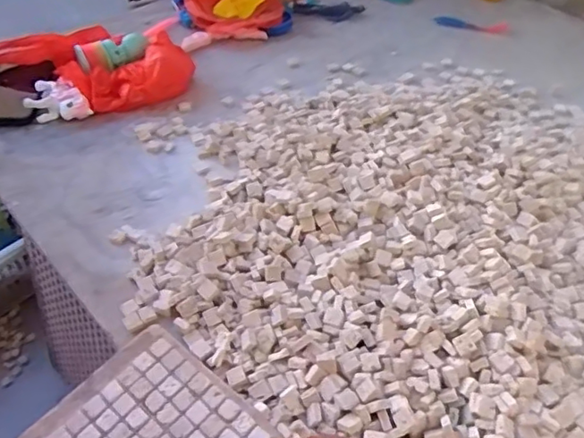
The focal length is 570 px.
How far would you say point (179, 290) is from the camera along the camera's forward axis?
0.548 m

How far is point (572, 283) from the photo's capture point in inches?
21.60

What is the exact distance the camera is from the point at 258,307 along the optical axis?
0.531 m

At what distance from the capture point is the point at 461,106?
2.543 ft

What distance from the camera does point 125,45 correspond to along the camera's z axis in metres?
0.805

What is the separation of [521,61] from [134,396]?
2.588 feet

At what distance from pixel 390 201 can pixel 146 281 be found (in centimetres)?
27.1

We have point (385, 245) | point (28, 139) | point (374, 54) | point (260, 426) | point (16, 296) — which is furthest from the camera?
point (16, 296)

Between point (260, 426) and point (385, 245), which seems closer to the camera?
point (260, 426)

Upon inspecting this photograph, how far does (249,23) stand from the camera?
3.036 feet

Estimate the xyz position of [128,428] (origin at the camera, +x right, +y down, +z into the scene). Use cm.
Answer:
(-13.1, 16.8, 45.8)

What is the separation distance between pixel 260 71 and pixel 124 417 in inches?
22.41

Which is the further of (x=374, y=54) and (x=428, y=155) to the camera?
(x=374, y=54)

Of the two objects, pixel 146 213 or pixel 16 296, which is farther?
pixel 16 296

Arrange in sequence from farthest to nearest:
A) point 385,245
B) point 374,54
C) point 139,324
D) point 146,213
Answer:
point 374,54, point 146,213, point 385,245, point 139,324

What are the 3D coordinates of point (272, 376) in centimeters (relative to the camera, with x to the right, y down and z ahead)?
(-1.7, 13.3, 48.1)

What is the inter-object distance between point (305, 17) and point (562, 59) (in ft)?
1.419

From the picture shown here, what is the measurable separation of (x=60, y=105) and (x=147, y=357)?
1.301ft

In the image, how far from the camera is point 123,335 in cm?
52.3

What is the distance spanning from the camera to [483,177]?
65.5 cm

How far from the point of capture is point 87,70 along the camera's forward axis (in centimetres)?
77.8

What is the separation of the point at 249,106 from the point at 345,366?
1.445 ft

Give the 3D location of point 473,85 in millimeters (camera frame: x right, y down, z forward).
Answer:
(271, -199, 847)
